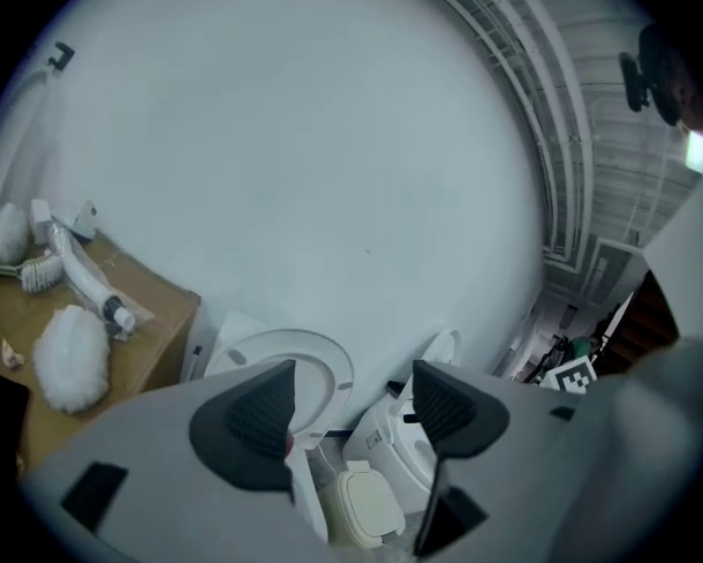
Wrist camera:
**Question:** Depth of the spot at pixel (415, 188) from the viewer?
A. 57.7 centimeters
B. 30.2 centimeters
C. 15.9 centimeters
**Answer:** A. 57.7 centimeters

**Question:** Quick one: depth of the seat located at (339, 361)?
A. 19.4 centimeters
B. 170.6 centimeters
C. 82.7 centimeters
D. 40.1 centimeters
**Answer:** D. 40.1 centimeters

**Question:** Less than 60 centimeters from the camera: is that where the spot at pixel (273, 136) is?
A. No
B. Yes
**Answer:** B. Yes

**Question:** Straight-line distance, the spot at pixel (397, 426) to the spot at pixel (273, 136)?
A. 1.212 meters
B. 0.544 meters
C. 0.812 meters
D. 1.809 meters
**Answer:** A. 1.212 meters

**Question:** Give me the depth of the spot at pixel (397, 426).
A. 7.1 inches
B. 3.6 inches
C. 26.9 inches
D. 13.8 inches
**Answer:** C. 26.9 inches

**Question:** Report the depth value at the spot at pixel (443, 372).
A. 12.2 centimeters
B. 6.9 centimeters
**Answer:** B. 6.9 centimeters

